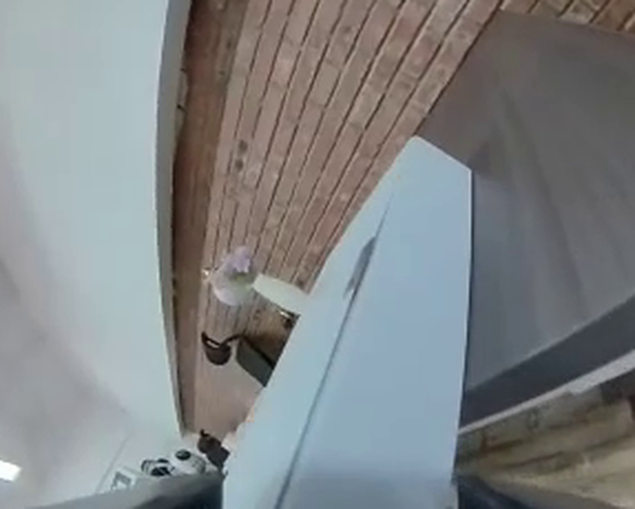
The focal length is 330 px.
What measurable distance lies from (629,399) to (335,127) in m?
1.062

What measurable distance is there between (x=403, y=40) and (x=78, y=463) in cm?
549.4

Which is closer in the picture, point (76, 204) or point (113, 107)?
point (113, 107)

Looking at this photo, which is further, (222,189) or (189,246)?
(189,246)

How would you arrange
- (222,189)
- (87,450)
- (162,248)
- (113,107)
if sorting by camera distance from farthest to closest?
1. (87,450)
2. (162,248)
3. (222,189)
4. (113,107)

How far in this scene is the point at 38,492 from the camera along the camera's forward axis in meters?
3.041

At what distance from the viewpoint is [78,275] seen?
70.88 inches

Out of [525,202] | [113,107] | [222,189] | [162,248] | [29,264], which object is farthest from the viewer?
[29,264]

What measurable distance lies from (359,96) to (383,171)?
22.2 cm

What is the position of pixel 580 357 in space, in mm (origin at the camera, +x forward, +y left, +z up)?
(91, -89, -31)

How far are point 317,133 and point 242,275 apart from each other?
470 mm

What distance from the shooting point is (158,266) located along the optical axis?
1.433 meters

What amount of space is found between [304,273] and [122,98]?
0.889 m

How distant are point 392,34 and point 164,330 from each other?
6.000 ft

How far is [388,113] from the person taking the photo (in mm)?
865

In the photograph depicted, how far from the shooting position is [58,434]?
3.543 metres

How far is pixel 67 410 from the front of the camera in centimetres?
376.0

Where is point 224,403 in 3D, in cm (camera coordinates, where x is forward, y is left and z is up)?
(272.2, 84.5, -130.9)

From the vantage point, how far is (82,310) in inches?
84.61

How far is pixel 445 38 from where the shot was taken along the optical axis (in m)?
0.704

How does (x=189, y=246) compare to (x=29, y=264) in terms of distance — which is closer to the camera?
(x=189, y=246)

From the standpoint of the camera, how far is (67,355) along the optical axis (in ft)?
10.849

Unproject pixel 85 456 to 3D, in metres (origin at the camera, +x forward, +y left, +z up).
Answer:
(3.521, 3.255, -2.633)
